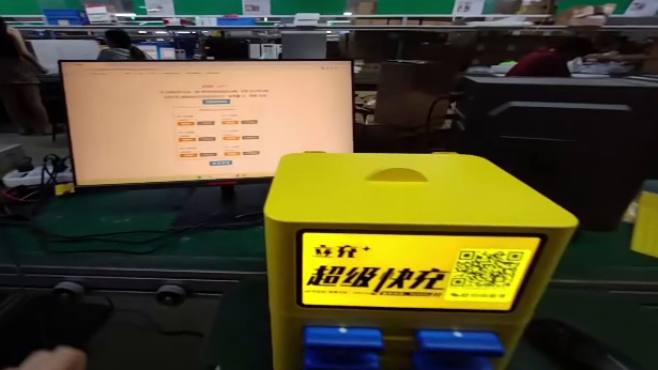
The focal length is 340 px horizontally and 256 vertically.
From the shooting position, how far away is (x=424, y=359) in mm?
348

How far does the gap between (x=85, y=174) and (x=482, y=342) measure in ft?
2.260

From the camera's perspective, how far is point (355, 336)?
33.3 centimetres

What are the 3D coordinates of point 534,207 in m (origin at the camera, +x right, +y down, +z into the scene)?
(0.161, 0.021, 0.291)

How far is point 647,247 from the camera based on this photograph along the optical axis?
2.340ft

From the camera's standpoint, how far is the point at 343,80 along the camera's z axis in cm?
64.3

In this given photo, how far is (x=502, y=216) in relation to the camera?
0.274m

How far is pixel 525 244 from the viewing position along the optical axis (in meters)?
0.280

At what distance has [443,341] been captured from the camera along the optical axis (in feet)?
1.105

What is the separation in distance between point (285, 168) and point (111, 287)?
445 millimetres

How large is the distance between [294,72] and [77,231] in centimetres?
57.4

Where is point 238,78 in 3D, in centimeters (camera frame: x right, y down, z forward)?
(-17.3, -26.8, 60.3)

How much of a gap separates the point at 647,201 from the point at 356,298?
89.6 centimetres

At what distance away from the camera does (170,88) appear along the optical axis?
1.924 feet

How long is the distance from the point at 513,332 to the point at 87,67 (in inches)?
30.35

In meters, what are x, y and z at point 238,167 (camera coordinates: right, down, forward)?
(-0.181, -0.048, 0.656)

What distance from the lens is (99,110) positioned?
0.573 m
